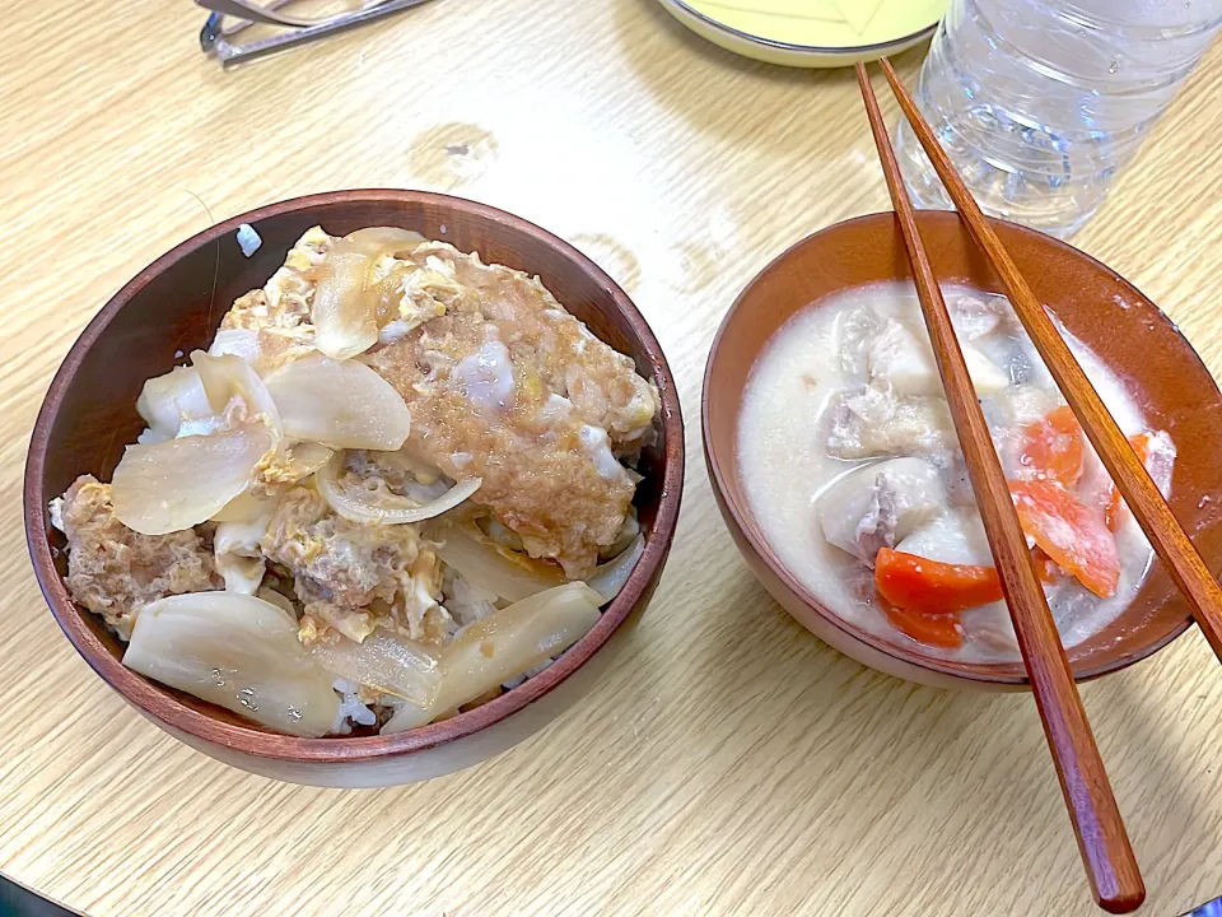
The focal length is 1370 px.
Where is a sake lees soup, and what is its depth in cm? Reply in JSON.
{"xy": [910, 471], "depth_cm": 33.4}
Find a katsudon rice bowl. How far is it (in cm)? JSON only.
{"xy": [358, 483], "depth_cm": 29.8}
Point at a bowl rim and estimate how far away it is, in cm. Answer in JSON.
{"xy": [349, 744], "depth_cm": 27.5}
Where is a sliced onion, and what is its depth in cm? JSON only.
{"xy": [504, 648], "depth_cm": 29.6}
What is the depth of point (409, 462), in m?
0.30
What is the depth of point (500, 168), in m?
0.45
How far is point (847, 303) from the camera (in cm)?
37.0
